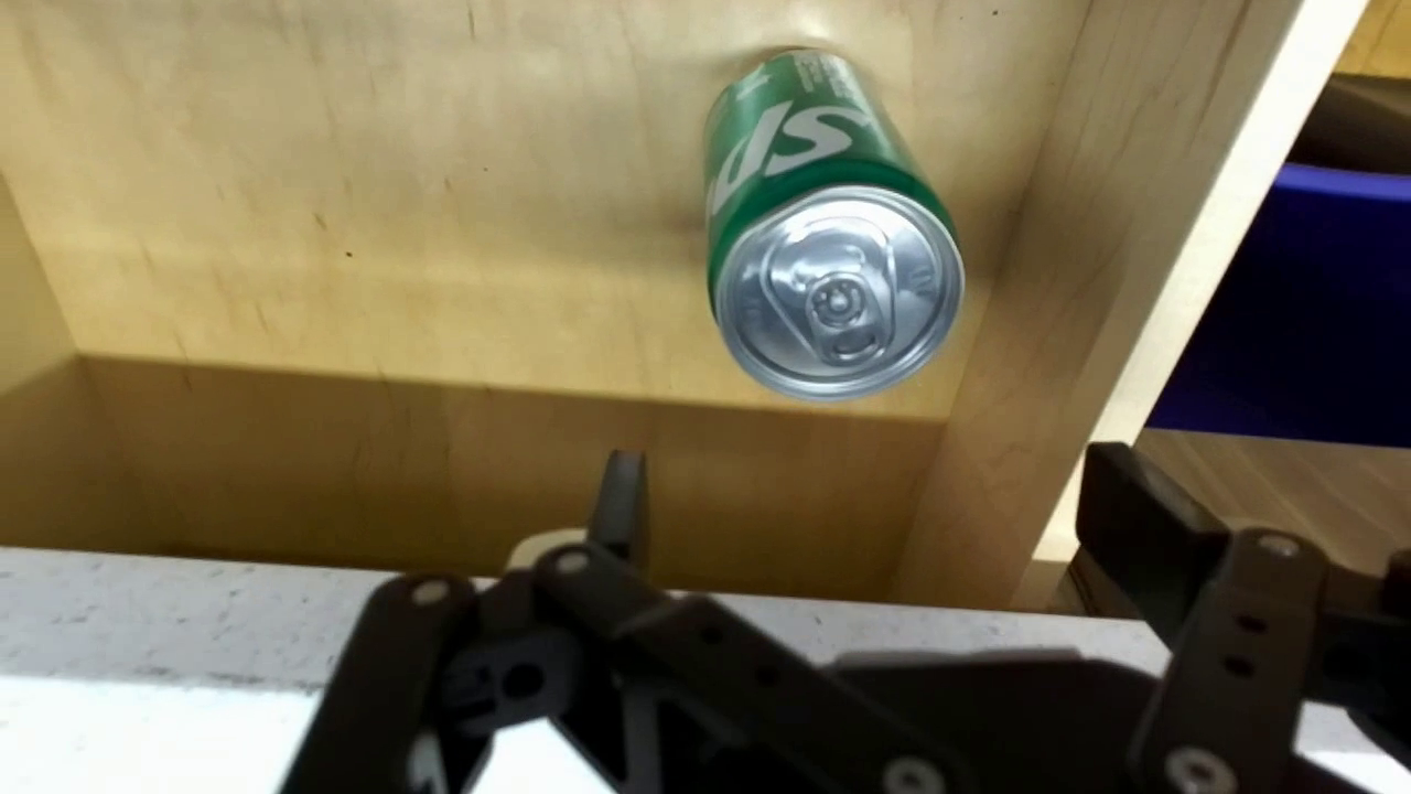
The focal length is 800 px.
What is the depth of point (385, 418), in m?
0.328
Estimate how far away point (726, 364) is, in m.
0.311
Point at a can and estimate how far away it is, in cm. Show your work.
Location: (816, 186)
Opposite edges: (709, 299), (916, 168)
Size in pixels = sqrt((916 - 709)^2 + (299 - 168)^2) = 245 px
Physical size ≈ 5.2 cm
Distance = focal length * physical size / size in pixels = 800 * 5.2 / 245 = 17.0 cm
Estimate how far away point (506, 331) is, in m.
0.303
